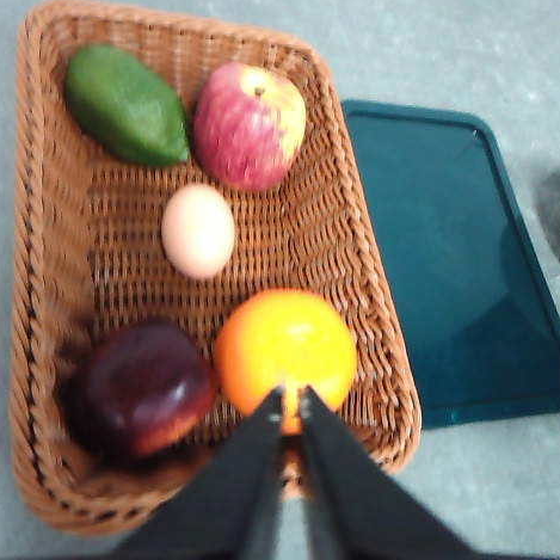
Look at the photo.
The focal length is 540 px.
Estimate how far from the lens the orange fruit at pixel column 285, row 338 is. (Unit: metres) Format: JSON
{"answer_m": 0.275}
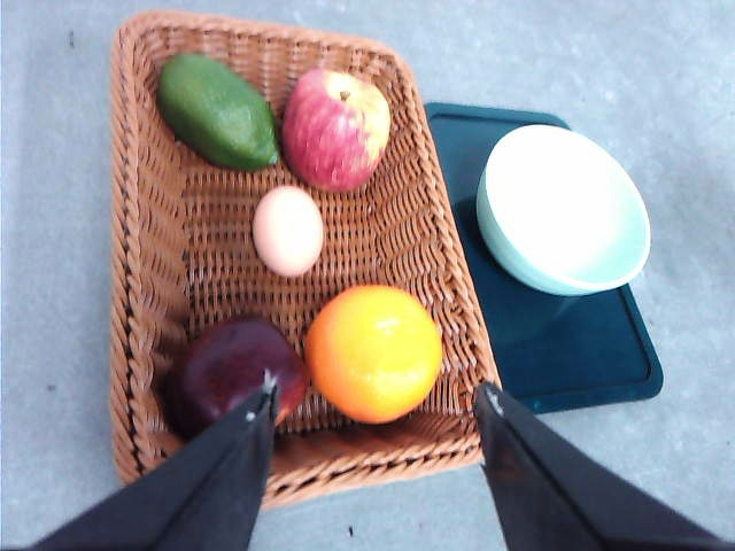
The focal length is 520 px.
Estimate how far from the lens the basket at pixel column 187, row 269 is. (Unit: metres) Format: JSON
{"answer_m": 0.320}
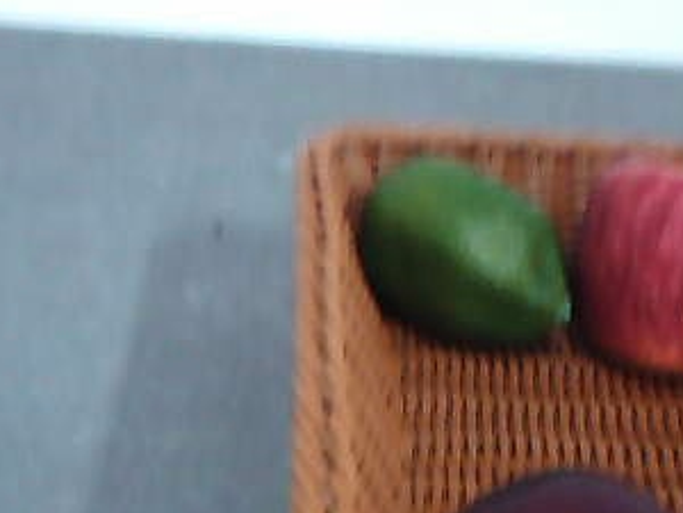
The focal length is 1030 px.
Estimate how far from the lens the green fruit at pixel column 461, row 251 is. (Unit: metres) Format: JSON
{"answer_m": 0.345}
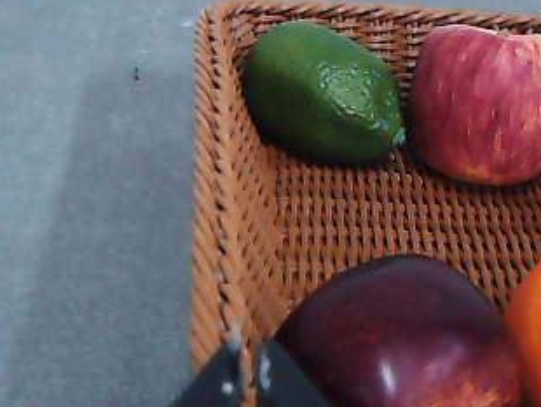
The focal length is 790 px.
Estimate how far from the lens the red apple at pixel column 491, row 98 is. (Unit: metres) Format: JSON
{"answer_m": 0.330}
